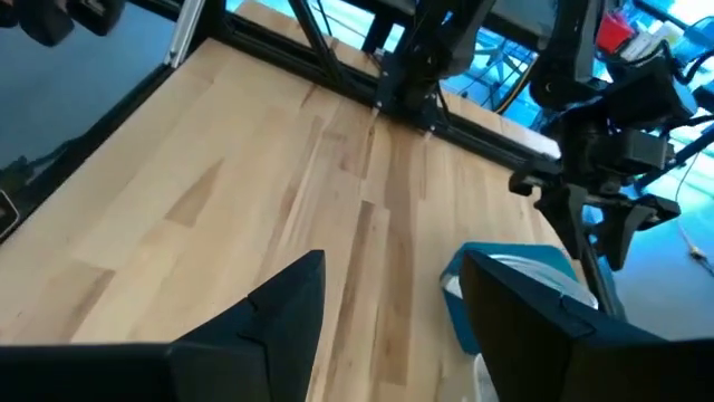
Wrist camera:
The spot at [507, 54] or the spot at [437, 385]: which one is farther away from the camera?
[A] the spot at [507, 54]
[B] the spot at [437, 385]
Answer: A
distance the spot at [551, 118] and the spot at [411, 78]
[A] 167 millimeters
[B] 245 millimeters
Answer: B
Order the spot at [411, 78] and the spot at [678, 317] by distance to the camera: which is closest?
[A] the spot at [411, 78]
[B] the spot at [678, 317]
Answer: A
